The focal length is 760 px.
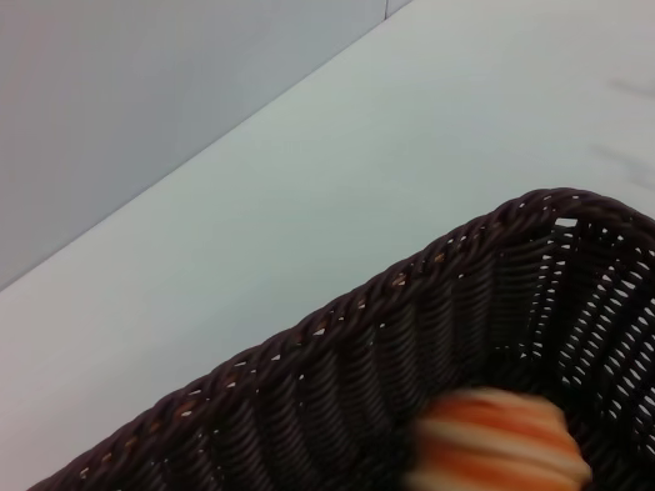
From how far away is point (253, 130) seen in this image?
1.934ft

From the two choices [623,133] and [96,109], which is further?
[623,133]

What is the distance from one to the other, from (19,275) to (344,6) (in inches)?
12.86

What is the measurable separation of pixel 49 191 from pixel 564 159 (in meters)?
0.364

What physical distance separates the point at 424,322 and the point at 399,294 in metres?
0.045

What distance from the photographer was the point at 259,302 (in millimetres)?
486

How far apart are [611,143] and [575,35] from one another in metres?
0.133

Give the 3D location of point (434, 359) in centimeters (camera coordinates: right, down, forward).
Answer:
(5.8, 6.1, 41.3)

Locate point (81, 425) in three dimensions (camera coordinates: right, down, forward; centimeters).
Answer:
(-13.9, 10.2, 43.0)

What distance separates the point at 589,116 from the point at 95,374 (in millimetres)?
413

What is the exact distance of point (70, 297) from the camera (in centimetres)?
48.6

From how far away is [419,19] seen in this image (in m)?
0.684

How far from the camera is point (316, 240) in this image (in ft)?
1.705

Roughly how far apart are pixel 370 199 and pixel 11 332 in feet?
0.834

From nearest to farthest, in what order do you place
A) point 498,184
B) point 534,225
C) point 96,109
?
1. point 534,225
2. point 96,109
3. point 498,184

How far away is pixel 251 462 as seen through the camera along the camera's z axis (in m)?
0.362

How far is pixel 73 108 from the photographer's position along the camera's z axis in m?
0.445

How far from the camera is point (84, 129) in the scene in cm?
46.2

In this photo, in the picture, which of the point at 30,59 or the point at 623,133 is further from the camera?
the point at 623,133

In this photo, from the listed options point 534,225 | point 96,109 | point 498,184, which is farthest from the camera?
point 498,184

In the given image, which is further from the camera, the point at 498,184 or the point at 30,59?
the point at 498,184

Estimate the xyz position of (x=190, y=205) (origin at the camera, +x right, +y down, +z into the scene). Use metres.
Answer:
(-0.097, -0.028, 0.537)

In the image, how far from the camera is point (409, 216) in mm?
536
